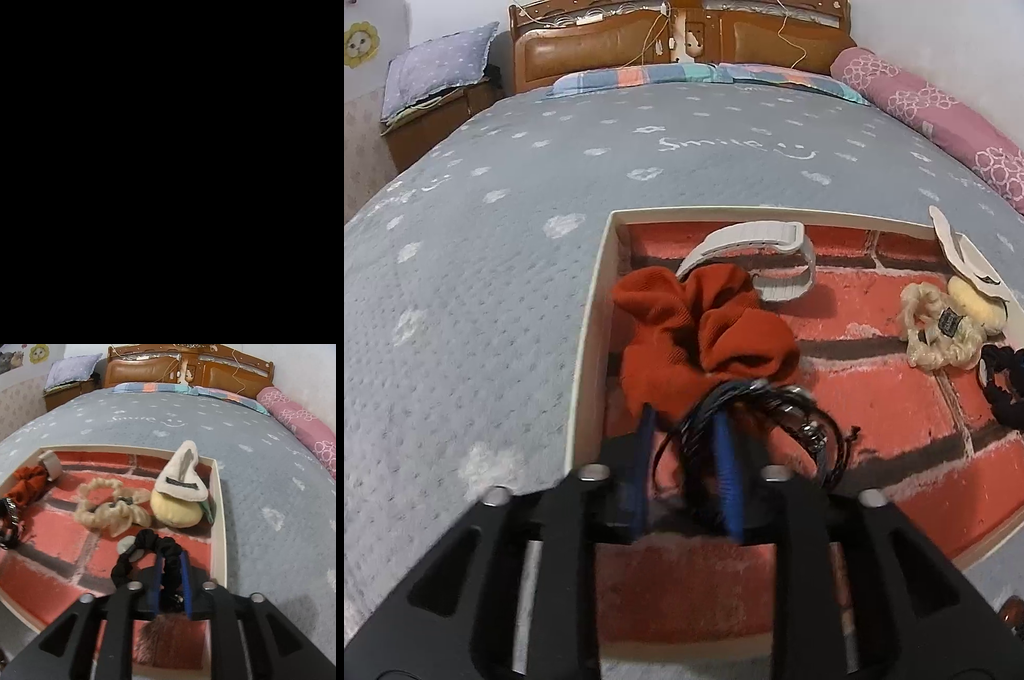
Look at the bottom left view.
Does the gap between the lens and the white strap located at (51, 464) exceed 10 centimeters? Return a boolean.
True
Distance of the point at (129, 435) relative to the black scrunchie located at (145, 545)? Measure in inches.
11.1 inches.
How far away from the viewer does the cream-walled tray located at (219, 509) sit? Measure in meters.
0.152 meters.
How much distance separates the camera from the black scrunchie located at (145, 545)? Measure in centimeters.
14.0 centimeters.
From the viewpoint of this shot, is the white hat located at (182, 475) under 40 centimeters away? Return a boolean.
True
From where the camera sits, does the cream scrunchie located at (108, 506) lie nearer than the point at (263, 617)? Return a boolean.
False
